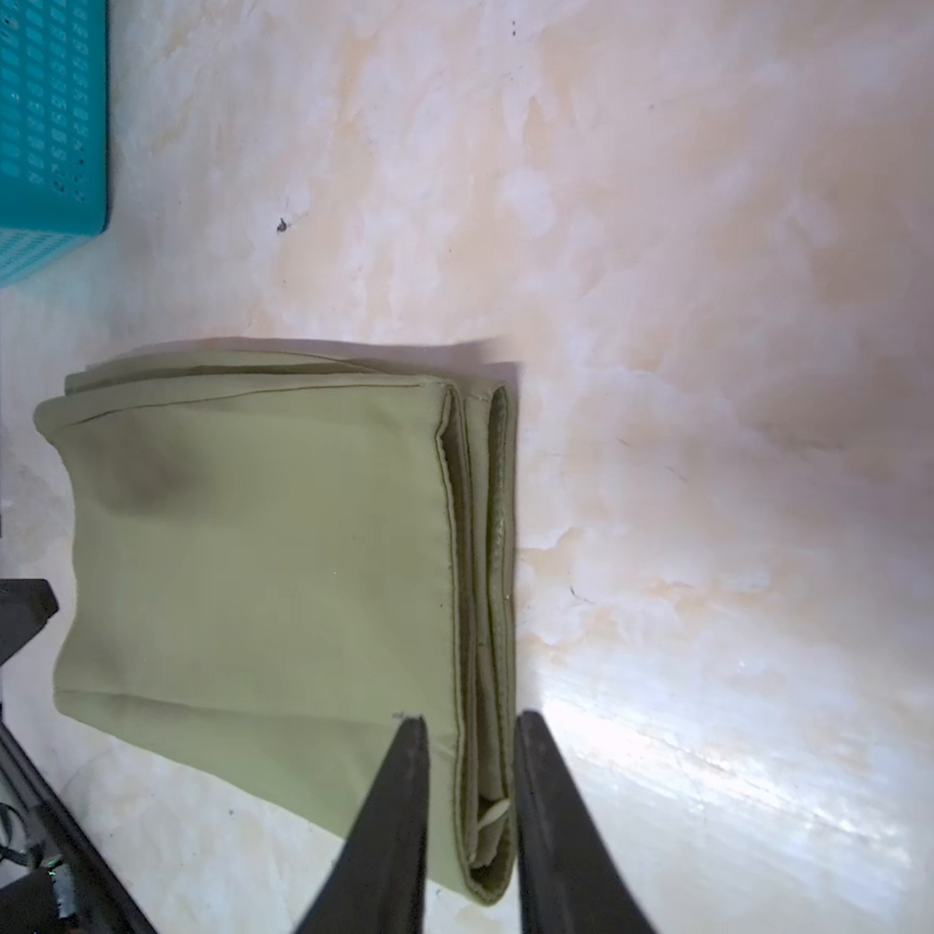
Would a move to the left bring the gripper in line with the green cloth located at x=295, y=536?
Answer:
Yes.
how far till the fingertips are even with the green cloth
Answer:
12.2 cm.
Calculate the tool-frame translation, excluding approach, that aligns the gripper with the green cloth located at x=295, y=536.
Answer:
Left by 7.1 cm, down by 4.6 cm.
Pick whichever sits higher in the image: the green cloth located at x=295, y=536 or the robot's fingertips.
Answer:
The green cloth located at x=295, y=536.
